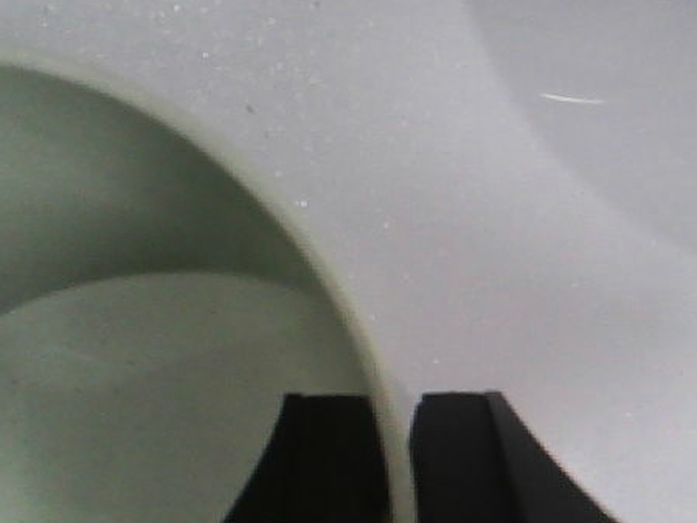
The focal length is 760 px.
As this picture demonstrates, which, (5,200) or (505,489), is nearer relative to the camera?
(505,489)

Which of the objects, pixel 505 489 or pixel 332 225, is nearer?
pixel 505 489

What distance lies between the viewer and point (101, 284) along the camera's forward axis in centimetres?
16.3

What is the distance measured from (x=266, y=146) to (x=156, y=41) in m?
0.032

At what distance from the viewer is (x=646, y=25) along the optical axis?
16.2 cm

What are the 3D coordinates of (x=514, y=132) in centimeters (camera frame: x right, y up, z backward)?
(3.6, 2.8, -16.3)

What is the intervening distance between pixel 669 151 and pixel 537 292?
4.1 cm

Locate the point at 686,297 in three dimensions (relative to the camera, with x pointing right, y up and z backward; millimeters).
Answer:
(72, -8, -161)

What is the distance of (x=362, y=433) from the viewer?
0.324 ft

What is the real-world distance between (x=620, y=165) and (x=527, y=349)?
44 mm

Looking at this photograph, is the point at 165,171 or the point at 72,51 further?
the point at 72,51

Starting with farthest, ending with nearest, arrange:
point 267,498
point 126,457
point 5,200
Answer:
1. point 126,457
2. point 5,200
3. point 267,498

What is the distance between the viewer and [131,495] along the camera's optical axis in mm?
160

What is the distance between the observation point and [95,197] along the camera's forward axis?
0.473 feet

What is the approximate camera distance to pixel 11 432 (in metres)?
0.162

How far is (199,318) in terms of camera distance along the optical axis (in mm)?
161

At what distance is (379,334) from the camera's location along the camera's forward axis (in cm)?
16.3

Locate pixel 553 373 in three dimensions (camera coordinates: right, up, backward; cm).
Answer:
(4.4, -2.4, -16.2)

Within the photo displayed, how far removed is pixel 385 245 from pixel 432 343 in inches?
0.91

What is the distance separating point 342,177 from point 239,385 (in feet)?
0.160

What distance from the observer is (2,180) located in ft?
0.446

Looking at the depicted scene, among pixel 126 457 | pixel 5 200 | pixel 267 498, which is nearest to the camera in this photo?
pixel 267 498

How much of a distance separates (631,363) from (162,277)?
0.101 metres
